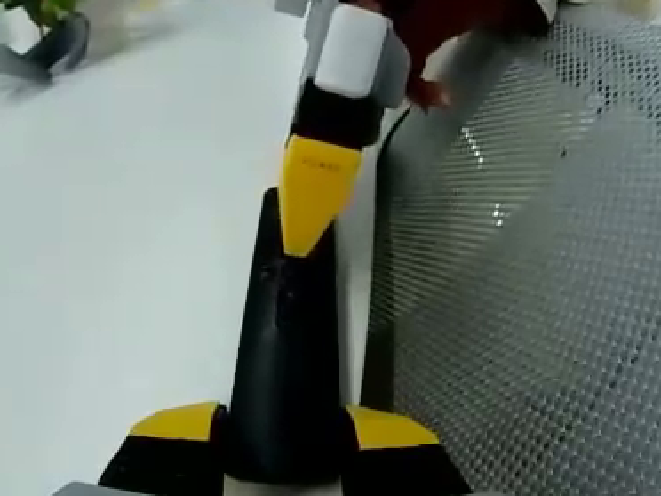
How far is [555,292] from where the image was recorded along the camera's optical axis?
118mm

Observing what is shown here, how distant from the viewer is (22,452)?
91 millimetres

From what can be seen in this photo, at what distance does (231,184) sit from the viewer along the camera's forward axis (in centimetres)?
22.1

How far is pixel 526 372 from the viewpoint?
0.115 m

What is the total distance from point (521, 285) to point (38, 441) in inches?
7.67

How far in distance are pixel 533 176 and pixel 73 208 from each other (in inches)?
9.92

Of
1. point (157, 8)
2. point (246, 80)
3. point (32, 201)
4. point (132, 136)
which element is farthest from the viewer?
point (157, 8)

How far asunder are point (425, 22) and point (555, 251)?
0.124 meters

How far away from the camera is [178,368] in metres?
0.132

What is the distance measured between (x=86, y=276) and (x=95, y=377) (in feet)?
0.195

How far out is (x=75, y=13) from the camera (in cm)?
38.4

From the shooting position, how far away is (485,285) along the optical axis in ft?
0.481

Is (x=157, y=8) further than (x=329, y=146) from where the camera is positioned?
Yes

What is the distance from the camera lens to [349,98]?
12.1 cm

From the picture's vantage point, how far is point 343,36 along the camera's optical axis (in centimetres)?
11.1

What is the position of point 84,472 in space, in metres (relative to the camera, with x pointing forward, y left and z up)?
(0.094, 0.083, -0.082)

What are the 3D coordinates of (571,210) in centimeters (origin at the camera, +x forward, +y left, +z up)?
(12.2, -9.3, 1.2)

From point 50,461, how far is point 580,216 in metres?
0.215

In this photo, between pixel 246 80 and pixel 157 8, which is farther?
pixel 157 8

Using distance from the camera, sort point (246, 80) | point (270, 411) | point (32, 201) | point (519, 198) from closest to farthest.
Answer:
point (270, 411)
point (519, 198)
point (32, 201)
point (246, 80)

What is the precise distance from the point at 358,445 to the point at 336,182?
9.0 cm

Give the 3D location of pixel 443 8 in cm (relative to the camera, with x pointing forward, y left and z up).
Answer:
(15.7, -6.1, 11.9)

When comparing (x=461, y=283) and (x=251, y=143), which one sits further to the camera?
(x=251, y=143)
